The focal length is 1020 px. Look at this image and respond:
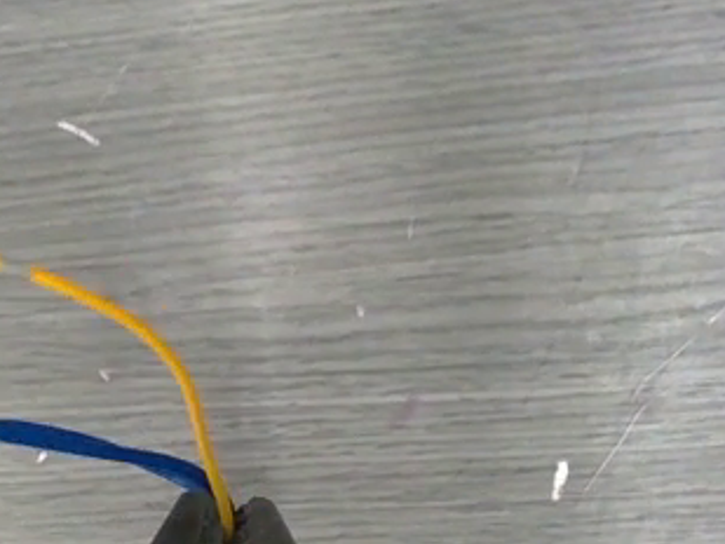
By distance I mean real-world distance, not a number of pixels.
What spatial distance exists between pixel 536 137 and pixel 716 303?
0.05m

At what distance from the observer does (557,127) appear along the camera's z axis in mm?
214

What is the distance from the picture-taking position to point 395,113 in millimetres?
215

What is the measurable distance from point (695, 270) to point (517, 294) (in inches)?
1.39

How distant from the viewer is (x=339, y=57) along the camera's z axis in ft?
0.70

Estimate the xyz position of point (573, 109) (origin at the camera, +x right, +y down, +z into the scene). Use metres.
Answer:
(0.041, -0.032, 0.214)

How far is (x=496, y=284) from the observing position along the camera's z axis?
0.704 ft

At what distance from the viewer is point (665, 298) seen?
214mm

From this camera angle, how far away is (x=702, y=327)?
0.703ft

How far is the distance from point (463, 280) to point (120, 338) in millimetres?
73

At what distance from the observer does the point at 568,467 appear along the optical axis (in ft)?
0.70

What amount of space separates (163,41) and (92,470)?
0.304 feet

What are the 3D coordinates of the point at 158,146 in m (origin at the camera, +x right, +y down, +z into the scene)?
(-0.043, -0.026, 0.215)

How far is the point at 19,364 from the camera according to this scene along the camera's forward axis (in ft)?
0.70

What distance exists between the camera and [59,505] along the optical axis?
0.705 feet

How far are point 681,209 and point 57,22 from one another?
5.26 inches

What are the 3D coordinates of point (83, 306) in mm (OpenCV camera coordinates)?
(-60, 7, 215)
